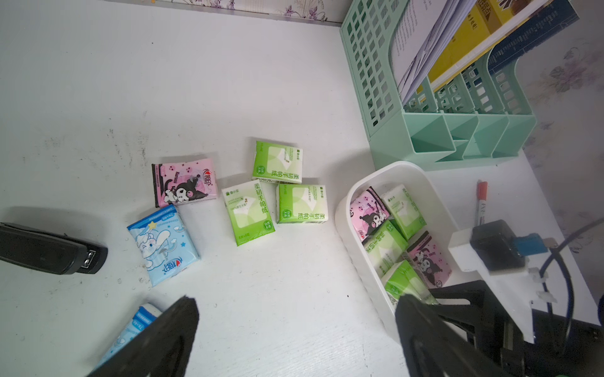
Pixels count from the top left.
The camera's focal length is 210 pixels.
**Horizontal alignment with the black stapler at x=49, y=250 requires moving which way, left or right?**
Should be left.

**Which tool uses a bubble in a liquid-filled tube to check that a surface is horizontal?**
A spirit level

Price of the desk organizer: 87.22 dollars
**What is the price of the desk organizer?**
The desk organizer costs 87.22 dollars.

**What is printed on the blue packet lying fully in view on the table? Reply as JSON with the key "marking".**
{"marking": "a white cartoon character"}

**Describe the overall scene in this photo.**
A white tabletop is seen from above, with small green, pink and blue packets scattered on it and more green and pink packets inside a white bin. A mint-green organizer holding books and papers stands at the upper right, and a black stapler-like object lies at the left. Dark gripper parts and cables show along the bottom and right edges.

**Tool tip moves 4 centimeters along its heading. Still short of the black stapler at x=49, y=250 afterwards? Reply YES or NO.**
YES.

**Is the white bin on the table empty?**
No, it isn't.

